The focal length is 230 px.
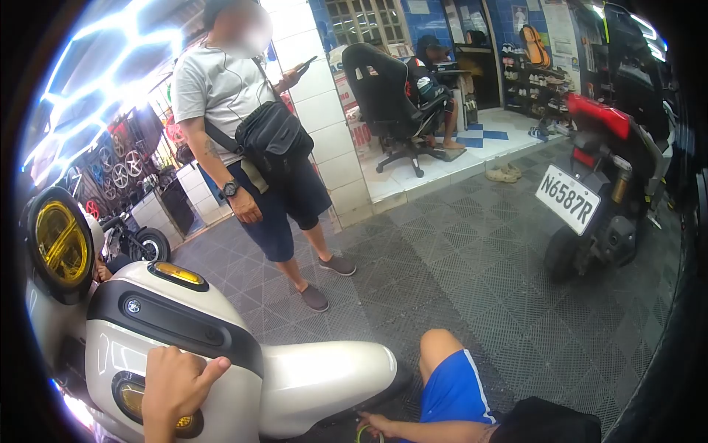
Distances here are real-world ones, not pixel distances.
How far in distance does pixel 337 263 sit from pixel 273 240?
51.2cm

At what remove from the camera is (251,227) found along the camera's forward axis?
2.592 ft

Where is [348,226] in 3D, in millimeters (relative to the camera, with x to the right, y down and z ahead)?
(-129, -6, 1608)

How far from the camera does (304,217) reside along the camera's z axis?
1.011 meters

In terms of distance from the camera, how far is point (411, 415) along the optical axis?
62.4 cm

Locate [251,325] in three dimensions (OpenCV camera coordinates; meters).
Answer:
(-0.691, 0.587, 1.142)

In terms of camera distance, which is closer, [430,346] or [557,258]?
[430,346]

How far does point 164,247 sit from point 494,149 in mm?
3754

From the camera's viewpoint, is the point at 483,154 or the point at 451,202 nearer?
the point at 451,202

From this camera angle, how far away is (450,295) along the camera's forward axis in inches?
39.52

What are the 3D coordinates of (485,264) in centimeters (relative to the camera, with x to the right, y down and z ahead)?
(63.1, 19.7, 107.0)

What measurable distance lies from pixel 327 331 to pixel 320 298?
193 millimetres

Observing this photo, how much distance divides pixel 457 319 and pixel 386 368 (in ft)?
1.935

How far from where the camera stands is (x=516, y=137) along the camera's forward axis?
6.370 ft

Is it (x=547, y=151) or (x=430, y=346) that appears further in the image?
(x=547, y=151)

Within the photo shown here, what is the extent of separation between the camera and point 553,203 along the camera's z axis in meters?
0.535

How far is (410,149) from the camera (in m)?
1.754

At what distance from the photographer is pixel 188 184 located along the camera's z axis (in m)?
2.033

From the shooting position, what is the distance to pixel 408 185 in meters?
1.653

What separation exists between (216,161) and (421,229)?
1187 millimetres

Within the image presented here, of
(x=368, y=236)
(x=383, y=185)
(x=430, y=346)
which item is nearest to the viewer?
(x=430, y=346)

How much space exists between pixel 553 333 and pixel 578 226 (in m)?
0.567

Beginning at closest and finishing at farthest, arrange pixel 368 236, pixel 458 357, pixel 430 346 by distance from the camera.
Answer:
pixel 458 357 < pixel 430 346 < pixel 368 236
